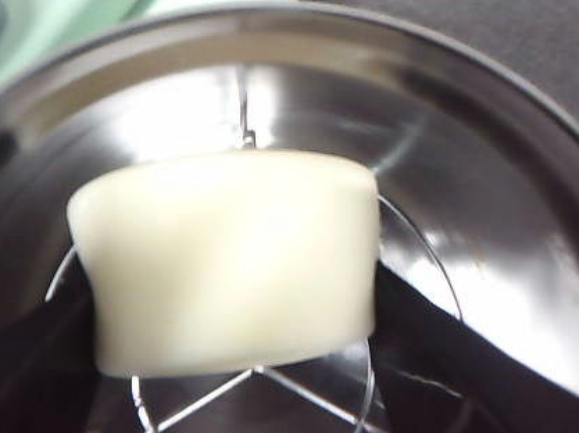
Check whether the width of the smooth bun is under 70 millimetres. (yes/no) Yes
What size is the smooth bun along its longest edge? 51 millimetres
